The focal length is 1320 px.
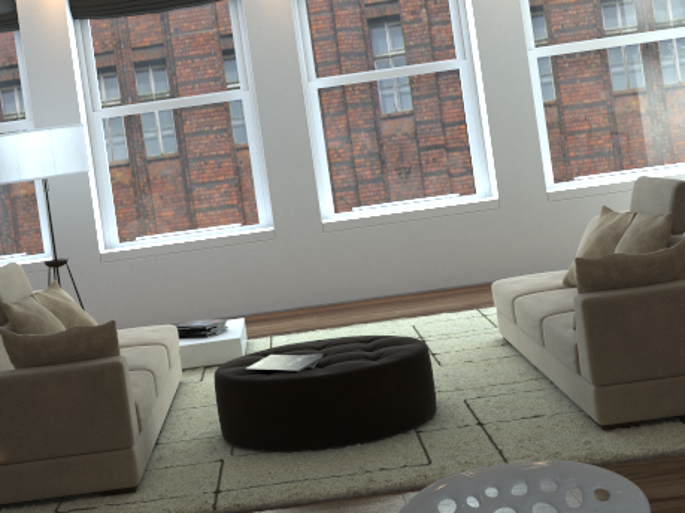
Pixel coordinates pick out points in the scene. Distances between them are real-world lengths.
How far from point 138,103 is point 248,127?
0.96 m

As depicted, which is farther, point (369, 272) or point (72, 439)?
point (369, 272)

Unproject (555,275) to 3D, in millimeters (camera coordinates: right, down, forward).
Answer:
(1258, 103, 8010)

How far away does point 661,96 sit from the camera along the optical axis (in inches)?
442

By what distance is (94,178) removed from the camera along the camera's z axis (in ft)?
36.2

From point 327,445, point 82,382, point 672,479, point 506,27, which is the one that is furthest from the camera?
point 506,27

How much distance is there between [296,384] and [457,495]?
12.2ft

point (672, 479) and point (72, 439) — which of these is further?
point (72, 439)

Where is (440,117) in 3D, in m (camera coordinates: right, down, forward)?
(0.82, -1.17, 11.15)

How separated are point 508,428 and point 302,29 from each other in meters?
5.80

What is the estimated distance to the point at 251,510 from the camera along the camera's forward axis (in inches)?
208

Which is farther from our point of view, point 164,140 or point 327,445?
point 164,140

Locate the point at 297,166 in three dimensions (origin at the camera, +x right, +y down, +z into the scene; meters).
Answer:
(-0.37, -0.74, 10.80)

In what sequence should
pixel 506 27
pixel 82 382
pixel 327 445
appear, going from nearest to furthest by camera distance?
pixel 82 382 < pixel 327 445 < pixel 506 27

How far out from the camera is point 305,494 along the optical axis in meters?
5.34

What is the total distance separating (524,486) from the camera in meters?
5.17

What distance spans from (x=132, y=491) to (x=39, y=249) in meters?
5.74

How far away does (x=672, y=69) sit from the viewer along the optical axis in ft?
36.8

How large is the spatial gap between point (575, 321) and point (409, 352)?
774 millimetres

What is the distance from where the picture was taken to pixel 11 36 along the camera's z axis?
1095 centimetres

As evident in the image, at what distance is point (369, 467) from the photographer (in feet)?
18.5

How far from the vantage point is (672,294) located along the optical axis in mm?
5706

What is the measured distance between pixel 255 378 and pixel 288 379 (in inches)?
7.7
